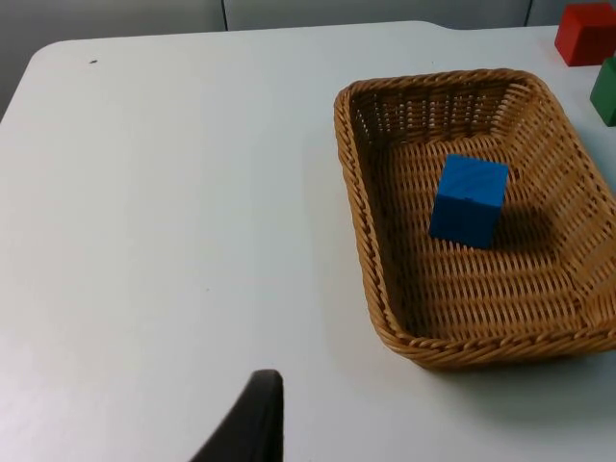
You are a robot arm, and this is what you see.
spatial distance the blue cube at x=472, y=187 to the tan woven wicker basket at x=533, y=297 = 10 cm.
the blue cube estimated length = 7 cm.
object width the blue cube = 5 cm.
